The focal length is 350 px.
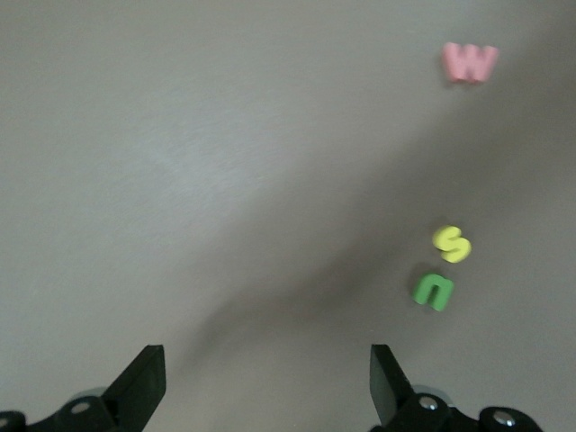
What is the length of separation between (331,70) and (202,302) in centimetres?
18.3

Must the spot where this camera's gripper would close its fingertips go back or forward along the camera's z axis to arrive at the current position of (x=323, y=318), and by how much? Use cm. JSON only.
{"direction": "forward", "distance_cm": 8.4}

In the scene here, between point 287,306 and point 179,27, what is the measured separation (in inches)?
7.93

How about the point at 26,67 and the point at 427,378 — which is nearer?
the point at 26,67

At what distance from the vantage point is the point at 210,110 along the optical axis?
0.233 meters

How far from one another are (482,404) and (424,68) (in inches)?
9.98

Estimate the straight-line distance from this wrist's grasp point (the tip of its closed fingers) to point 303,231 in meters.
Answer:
0.098

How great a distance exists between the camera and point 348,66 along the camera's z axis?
0.237 m

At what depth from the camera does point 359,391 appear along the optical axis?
0.838 ft

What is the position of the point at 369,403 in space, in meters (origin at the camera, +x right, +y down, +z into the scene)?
(0.058, 0.136, 0.257)

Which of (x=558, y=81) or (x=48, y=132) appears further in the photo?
(x=558, y=81)

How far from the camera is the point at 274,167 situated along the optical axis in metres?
0.238

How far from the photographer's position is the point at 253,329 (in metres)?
0.245

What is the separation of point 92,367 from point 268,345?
0.123 metres

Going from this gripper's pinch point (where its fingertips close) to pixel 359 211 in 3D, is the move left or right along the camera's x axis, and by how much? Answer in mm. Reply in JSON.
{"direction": "right", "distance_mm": 59}

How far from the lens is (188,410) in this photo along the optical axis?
24.6cm

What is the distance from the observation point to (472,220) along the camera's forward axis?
0.828 feet

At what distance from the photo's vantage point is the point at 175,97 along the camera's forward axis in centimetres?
23.0

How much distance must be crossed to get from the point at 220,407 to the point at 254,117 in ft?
0.673

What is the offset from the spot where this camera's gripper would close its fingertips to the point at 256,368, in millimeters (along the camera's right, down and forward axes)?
(-14, 44, 83)

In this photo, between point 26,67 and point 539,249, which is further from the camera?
point 539,249

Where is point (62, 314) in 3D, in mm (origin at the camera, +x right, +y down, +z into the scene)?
(-155, 64, 235)

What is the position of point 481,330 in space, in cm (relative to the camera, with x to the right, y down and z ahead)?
(14.4, 8.3, 26.0)

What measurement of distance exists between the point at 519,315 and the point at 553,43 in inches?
7.84

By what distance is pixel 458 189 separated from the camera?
0.819 feet
